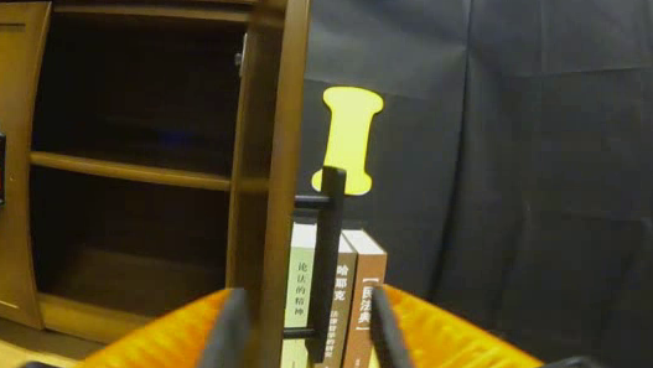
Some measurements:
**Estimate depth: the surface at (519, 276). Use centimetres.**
91.0 centimetres

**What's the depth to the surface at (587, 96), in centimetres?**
74.7 centimetres

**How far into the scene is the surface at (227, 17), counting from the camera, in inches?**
16.2 inches

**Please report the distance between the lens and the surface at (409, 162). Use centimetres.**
109.4 centimetres

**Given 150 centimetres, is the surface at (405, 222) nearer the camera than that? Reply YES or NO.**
YES

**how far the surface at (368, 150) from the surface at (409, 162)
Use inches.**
5.1 inches

